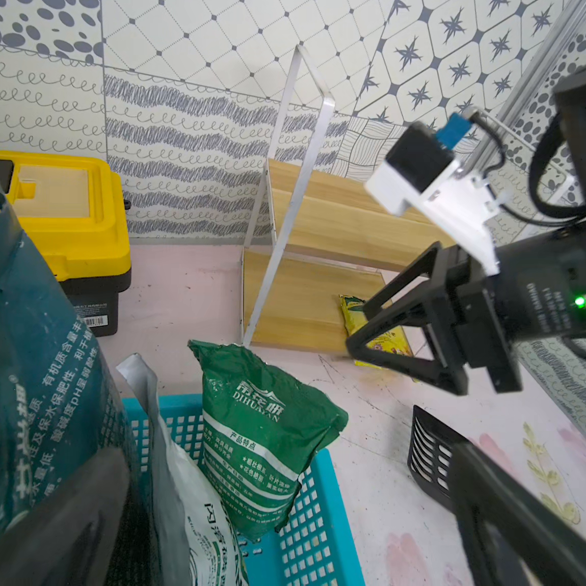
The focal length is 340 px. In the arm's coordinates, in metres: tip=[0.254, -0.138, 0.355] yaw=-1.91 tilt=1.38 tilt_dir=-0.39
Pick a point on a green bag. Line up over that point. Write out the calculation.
Green bag: pixel (271, 419)
Going straight down, the gripper lands: below the image
Gap right in the image ~ 0.029 m
Gap up in the image ~ 0.107 m
Image right, in the arm's axes = (cos(yaw), sin(yaw)) = (cos(-1.91), sin(-1.91)) = (-0.333, -0.943)
Image up, in the arm's axes = (-sin(yaw), cos(yaw)) = (0.943, -0.333)
Move = gap right * image right + gap up * image up = 0.029 * (-0.333, -0.943) + 0.107 * (0.943, -0.333) = (0.091, -0.063) m
New position = tip + move = (0.254, -0.138) + (0.091, -0.063) = (0.345, -0.201) m
Length of the move = sqrt(0.091**2 + (-0.063)**2) = 0.111 m
Lined up to begin with (within 0.02 m)? 0.111 >= 0.02, so no
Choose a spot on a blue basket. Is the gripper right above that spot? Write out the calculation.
Blue basket: pixel (309, 555)
Going straight down, the gripper lands: below the image
Gap right in the image ~ 0.096 m
Gap up in the image ~ 0.056 m
Image right, in the arm's axes = (cos(yaw), sin(yaw)) = (cos(-1.91), sin(-1.91)) = (-0.333, -0.943)
Image up, in the arm's axes = (-sin(yaw), cos(yaw)) = (0.943, -0.333)
Move = gap right * image right + gap up * image up = 0.096 * (-0.333, -0.943) + 0.056 * (0.943, -0.333) = (0.021, -0.109) m
New position = tip + move = (0.254, -0.138) + (0.021, -0.109) = (0.275, -0.247) m
Length of the move = sqrt(0.021**2 + (-0.109)**2) = 0.111 m
Lined up (within 0.02 m)? 0.111 >= 0.02, so no
